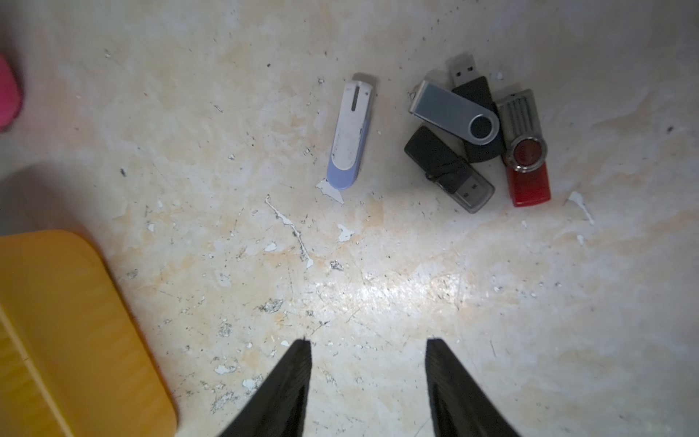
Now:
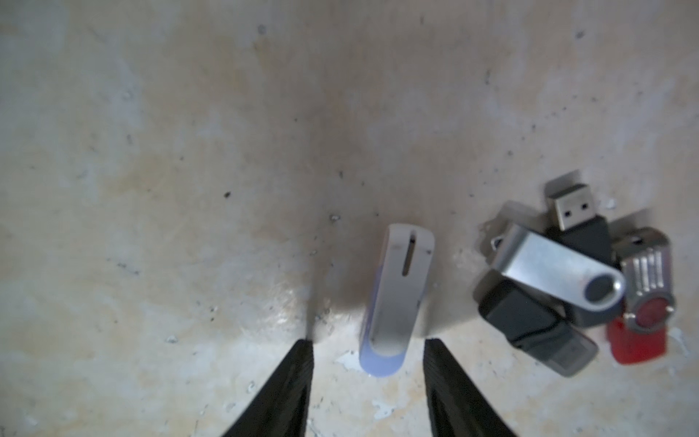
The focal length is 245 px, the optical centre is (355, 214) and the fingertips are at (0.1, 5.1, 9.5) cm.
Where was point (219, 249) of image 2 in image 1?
[261, 99]
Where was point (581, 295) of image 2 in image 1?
[468, 131]
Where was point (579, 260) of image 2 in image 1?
[465, 103]
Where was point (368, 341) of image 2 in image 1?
[331, 156]
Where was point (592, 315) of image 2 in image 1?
[479, 149]
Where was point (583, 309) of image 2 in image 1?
[472, 144]
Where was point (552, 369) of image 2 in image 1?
[459, 203]
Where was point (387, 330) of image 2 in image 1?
[342, 149]
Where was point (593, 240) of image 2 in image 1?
[477, 92]
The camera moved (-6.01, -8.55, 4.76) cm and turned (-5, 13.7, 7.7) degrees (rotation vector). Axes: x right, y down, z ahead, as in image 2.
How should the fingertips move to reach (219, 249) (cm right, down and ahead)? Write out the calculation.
Same point in image 1: (261, 99)
Lens distortion: small, but non-square pixels can throw off triangulation
Estimated depth: about 8.9 cm
Right of the camera = (x - centre x) * depth / focal length = (219 - 355) * 8.9 / 245 = -4.9 cm
Down from the camera = (y - centre y) * depth / focal length = (249 - 214) * 8.9 / 245 = 1.3 cm
Offset = (right, down, depth) - fingertips = (-4.9, 1.3, 8.9) - (0.1, 5.1, 9.5) = (-5.0, -3.8, -0.6) cm
Is that point where the fingertips would close? no
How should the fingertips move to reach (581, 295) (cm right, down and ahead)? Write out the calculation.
Same point in image 1: (468, 131)
Lens distortion: small
Corrected for the turn = (468, 131) rotated by (5, -13.7, -7.7) degrees = (393, 103)
Parallax in y = 103 - 295 = -192 px
Pixels from centre = 103 - 214 = -111 px
Depth = (focal length * move down - pixels from centre * move ahead) / parallax = (245 * (-8.55) - (-111) * 4.76) / (-192) = (-2094.75 - (-528.36)) / (-192) = -1566.39 / (-192) = 8.2 cm
Right of the camera: about 7.6 cm
Down from the camera: about 2.5 cm
Offset = (right, down, depth) - fingertips = (7.6, 2.5, 8.2) - (0.1, 5.1, 9.5) = (7.5, -2.6, -1.3) cm
Is that point where the fingertips would close? no
